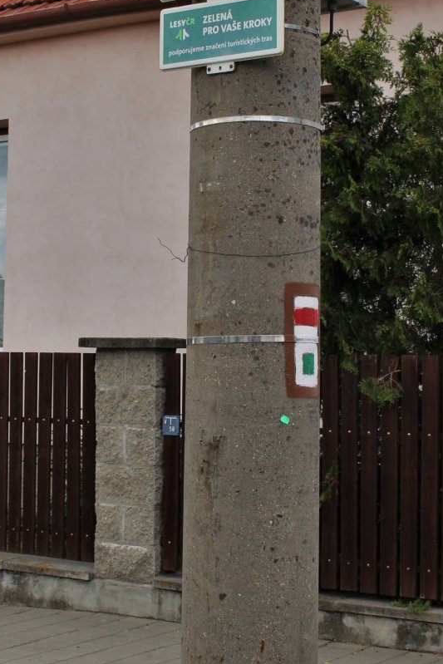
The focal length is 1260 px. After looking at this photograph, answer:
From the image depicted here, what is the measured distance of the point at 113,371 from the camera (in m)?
8.54

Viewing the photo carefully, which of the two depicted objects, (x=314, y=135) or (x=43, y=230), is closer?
(x=314, y=135)

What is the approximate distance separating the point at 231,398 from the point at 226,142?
704 millimetres

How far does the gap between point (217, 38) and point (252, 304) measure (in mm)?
745

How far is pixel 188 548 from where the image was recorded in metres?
3.56

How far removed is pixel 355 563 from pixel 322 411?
36.4 inches

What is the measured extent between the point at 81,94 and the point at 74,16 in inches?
28.6

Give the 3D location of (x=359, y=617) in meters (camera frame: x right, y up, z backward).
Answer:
(0.80, -1.67, -7.46)

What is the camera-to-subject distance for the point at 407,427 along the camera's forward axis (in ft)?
24.6

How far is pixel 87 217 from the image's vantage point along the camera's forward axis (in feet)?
38.4

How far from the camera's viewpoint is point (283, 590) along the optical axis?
135 inches

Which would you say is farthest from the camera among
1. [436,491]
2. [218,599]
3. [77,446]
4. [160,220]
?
[160,220]

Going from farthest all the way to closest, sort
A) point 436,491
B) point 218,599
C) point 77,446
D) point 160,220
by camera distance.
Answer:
1. point 160,220
2. point 77,446
3. point 436,491
4. point 218,599

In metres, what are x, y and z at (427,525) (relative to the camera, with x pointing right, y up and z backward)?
(1.19, -1.12, -7.39)

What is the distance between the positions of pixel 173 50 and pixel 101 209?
811cm

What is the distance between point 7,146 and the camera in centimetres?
1271

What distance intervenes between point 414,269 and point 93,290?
4.45 metres

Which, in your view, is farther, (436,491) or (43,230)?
(43,230)

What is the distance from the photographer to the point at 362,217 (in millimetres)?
7786

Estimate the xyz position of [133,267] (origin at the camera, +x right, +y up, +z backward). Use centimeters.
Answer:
(-80, 59, -1137)

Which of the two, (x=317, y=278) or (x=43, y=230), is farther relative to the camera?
(x=43, y=230)

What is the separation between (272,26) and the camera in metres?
3.40

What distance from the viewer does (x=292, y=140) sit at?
11.5ft
